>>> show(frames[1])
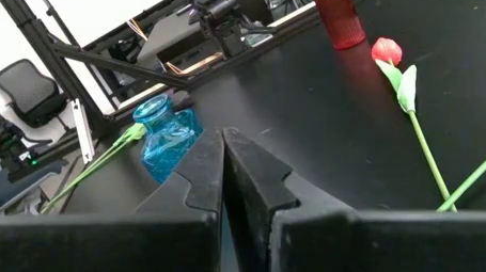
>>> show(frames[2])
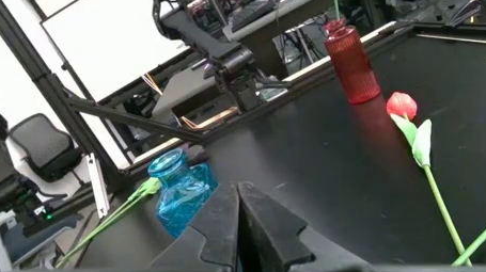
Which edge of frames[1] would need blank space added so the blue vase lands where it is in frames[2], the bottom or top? top
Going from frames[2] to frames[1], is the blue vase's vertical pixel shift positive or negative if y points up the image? positive
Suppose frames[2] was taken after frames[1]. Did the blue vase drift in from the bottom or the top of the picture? the top
